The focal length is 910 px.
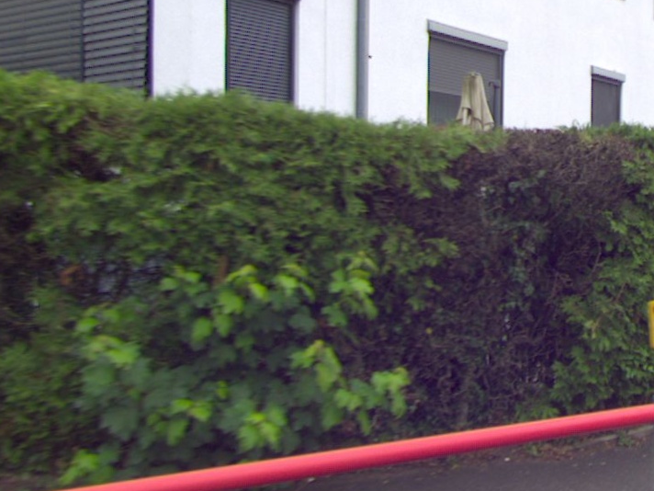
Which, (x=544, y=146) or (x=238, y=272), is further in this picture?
(x=544, y=146)

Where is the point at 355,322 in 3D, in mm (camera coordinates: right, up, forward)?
(161, -393, 4965)

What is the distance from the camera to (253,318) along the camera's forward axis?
461 centimetres

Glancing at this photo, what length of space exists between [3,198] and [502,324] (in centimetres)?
286

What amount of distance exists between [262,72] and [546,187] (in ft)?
16.3

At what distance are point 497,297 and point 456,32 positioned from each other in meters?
6.97

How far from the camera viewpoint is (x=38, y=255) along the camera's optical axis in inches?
190

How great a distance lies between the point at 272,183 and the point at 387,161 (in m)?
0.59

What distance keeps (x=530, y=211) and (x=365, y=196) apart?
38.0 inches

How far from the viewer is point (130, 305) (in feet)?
15.1

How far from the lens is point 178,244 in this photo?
15.0ft

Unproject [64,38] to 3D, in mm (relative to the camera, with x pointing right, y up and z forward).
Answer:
(-2622, 2073, 10130)

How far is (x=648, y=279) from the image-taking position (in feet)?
17.5

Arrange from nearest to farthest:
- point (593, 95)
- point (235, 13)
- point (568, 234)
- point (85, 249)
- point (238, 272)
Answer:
1. point (238, 272)
2. point (85, 249)
3. point (568, 234)
4. point (235, 13)
5. point (593, 95)

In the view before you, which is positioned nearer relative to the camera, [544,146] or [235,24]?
[544,146]

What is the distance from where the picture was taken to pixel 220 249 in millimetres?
4661

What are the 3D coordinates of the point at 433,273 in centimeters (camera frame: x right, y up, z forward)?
(57, -15, 493)

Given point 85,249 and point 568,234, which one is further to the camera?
point 568,234

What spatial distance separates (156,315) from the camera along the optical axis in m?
4.65

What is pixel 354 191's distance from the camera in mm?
4711

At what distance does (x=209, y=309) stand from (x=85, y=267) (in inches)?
28.6

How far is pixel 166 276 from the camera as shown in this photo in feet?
14.6

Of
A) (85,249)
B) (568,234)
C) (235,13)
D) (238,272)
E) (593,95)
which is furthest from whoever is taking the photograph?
(593,95)
